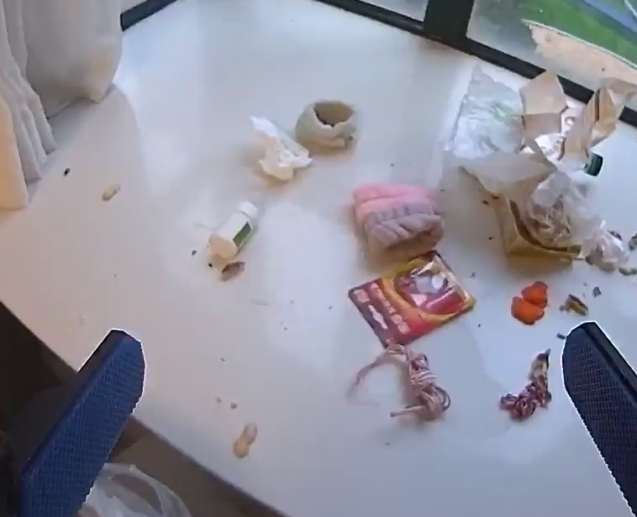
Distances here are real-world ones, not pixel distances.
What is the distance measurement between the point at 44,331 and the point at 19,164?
212 millimetres

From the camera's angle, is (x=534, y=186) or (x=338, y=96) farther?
(x=338, y=96)

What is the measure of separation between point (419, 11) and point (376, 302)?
2.007 ft

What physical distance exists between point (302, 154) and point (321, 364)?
28.2 centimetres

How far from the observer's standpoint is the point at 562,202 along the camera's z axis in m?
0.545

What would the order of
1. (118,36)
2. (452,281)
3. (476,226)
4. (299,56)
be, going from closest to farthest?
(452,281), (476,226), (118,36), (299,56)

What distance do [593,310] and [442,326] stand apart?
191 millimetres

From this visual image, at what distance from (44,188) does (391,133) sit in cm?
47.7

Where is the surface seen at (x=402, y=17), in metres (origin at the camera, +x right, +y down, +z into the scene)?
(0.155, -0.448, 0.878)

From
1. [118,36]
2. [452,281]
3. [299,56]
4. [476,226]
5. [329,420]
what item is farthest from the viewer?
[299,56]

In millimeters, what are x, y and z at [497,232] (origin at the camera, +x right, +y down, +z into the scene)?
(217, -29, 603)

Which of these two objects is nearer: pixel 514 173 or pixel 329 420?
pixel 329 420

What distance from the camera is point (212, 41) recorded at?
0.817m

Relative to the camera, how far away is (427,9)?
82.6cm

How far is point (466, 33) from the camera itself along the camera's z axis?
835 millimetres

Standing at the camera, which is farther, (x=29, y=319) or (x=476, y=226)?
(x=476, y=226)

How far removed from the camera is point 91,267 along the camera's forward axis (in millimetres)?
536

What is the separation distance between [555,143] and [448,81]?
245 mm

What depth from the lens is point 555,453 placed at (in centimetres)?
43.9

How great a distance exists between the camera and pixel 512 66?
0.823 meters

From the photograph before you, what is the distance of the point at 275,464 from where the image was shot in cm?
42.9

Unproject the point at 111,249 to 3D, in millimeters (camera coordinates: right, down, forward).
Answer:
(-234, -5, 552)

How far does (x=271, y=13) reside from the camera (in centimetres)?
88.6
